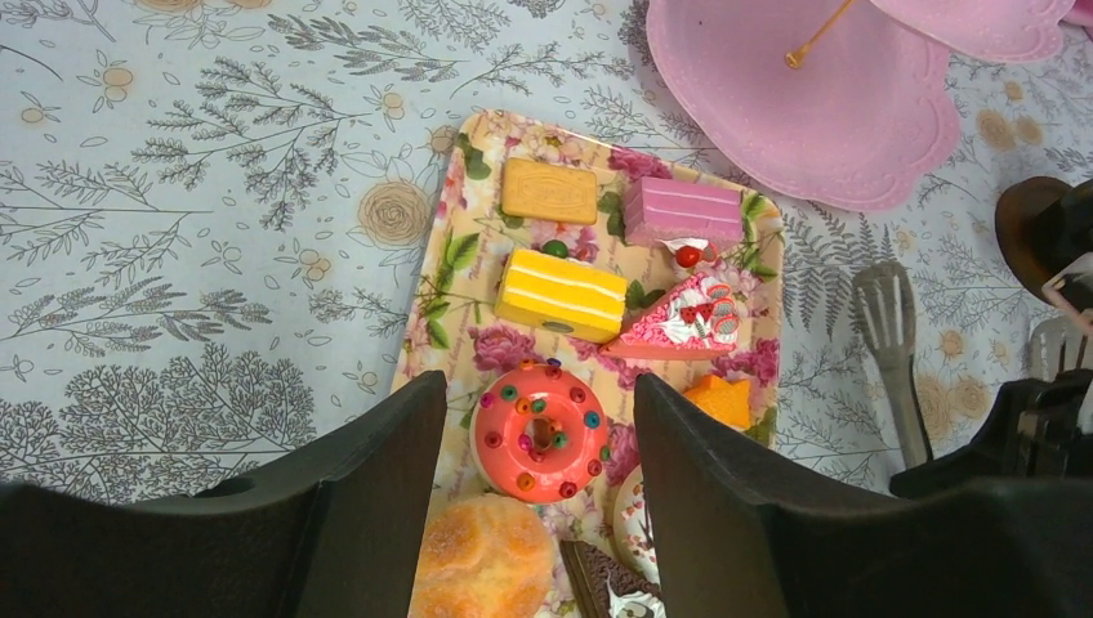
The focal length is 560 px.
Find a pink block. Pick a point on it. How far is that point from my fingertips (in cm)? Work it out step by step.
Where the fingertips would meet: pixel (541, 385), depth ≈ 14.9 cm
Pink block: pixel (683, 210), depth ≈ 32.0 cm
Ahead = object depth - fingertip depth = 32.0 - 14.9 = 17.1 cm
Right of the fingertips ≈ 8.0 cm
Down from the fingertips ≈ -7.9 cm
Total distance = √(ahead² + right² + down²) = √(17.1² + 8.0² + (-7.9)²) = 20.5 cm
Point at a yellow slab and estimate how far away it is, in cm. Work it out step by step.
Location: (563, 294)
Opposite edges: (501, 280), (625, 312)
Size in pixels = √((625 - 501)² + (312 - 280)²) = 128 px
Real size ≈ 6.6 cm
Depth = focal length · real size / size in pixels = 560 · 6.6 / 128 = 28.9 cm
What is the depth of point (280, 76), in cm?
30.8
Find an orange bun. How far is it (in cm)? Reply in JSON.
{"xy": [487, 560], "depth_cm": 23.8}
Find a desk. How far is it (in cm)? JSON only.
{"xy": [195, 193], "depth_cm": 28.1}
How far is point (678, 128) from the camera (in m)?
0.374
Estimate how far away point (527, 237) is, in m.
0.320
